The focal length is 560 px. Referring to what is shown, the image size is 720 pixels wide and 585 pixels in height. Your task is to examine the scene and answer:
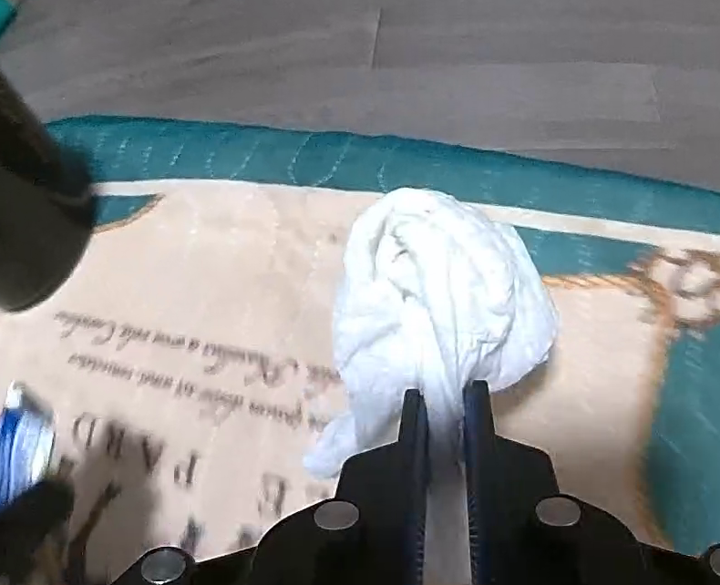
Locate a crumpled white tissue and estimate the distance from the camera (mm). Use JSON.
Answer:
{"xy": [442, 286], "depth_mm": 121}

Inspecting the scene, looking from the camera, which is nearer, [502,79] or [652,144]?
[652,144]

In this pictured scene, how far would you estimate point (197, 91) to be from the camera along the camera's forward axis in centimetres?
62.5

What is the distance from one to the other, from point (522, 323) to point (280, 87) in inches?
21.04

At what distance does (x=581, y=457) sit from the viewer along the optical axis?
0.497ft

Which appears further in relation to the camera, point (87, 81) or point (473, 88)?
point (87, 81)

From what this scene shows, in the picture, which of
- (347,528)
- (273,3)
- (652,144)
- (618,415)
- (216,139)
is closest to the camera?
(347,528)

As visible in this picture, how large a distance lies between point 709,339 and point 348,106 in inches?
18.40

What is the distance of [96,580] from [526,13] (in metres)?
0.64

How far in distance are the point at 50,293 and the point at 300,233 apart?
12.4cm

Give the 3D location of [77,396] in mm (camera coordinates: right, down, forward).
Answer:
(-114, 42, 202)

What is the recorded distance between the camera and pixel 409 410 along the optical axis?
0.11 metres

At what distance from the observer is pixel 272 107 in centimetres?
57.9

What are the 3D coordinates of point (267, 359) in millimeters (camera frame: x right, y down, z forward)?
(-32, 23, 188)

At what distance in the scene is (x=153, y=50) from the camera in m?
0.69

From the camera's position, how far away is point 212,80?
628 mm

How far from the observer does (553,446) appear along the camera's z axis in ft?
0.51

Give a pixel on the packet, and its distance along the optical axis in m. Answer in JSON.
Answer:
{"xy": [20, 454], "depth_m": 0.129}

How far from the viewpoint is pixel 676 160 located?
44.1 centimetres
